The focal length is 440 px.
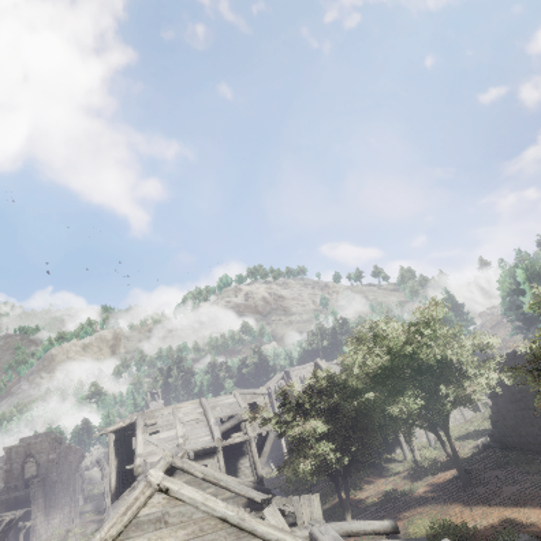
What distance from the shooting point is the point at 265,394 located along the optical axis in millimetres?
34039

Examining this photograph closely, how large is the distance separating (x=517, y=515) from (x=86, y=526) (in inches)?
2018

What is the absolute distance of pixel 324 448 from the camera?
2129 centimetres

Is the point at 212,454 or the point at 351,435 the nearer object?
the point at 351,435

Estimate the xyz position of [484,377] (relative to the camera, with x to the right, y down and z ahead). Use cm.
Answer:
(929, 464, 2024)

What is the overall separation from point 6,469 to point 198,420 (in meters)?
39.7

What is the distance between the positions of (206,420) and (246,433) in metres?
2.99

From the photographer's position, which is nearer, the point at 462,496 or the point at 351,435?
the point at 462,496

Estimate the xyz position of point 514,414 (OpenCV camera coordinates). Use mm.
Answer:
(13021, 7678, 25114)

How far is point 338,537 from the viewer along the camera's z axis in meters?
14.0

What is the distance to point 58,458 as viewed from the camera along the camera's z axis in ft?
184

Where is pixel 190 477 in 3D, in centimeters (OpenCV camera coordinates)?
(-427, 1069, 2356)

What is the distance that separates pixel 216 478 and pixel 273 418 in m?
5.29

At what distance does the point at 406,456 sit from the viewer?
34.2 metres

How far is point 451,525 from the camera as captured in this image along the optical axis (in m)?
18.4

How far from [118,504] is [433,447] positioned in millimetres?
21622

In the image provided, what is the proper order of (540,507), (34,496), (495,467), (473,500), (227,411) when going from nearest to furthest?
(540,507) < (473,500) < (495,467) < (227,411) < (34,496)

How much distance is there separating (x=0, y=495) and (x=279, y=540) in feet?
170

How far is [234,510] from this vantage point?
10.9m

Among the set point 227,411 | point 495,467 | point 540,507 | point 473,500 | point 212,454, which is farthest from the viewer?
point 227,411

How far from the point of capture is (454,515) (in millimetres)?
18873

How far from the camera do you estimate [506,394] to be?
25389 mm
